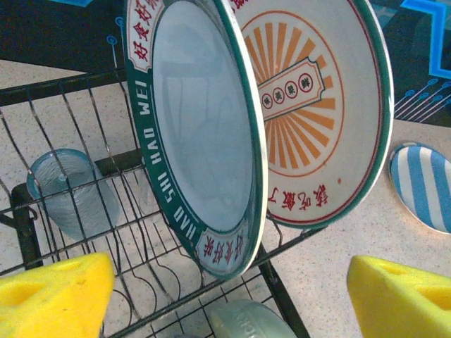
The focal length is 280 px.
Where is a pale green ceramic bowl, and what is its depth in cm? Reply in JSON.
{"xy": [243, 318], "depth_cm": 28.5}
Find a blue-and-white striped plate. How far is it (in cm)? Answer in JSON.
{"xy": [420, 170], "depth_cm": 60.9}
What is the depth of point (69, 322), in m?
0.070
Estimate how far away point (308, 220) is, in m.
0.205
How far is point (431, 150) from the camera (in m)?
0.639
